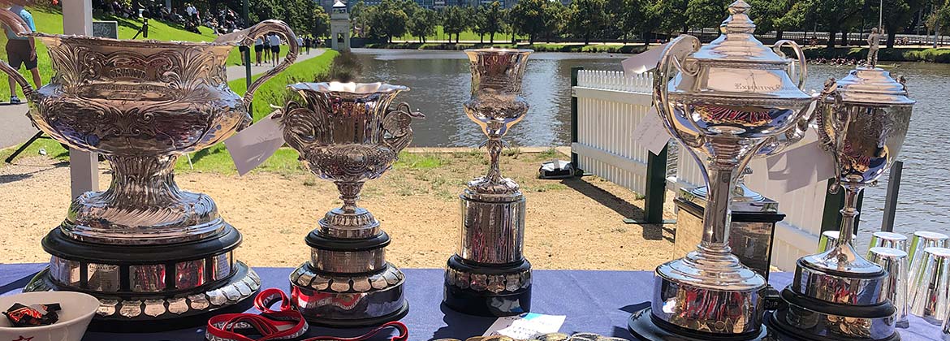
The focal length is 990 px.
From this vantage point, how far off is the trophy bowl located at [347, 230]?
Somewhere near 147 centimeters.

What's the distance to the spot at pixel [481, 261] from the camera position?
157 centimeters or so.

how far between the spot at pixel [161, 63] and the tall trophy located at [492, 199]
I'd say 53 centimeters.

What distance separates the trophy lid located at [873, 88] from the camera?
137 centimeters from the camera.

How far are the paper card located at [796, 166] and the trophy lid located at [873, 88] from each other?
I get 18 centimeters.

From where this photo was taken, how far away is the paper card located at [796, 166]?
That's 150 centimeters.

